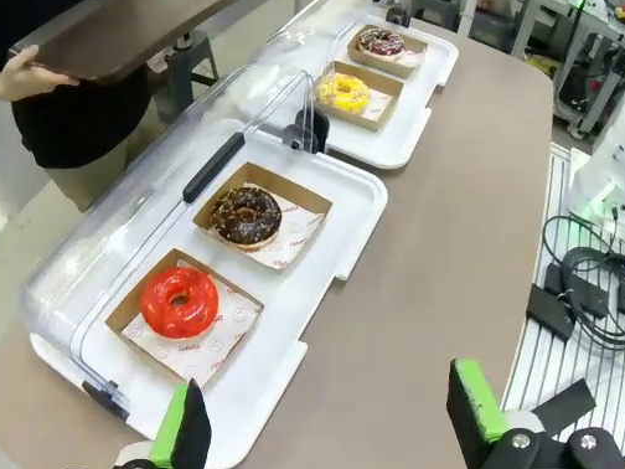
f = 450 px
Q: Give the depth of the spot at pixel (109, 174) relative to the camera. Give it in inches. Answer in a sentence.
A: The distance between the lens and the spot at pixel (109, 174) is 37 in.
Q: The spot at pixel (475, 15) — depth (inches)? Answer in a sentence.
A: The camera is separated from the spot at pixel (475, 15) by 88 in.
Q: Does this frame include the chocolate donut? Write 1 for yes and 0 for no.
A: 1
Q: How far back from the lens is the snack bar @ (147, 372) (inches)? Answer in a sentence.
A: I don't see any snack bar in this image.
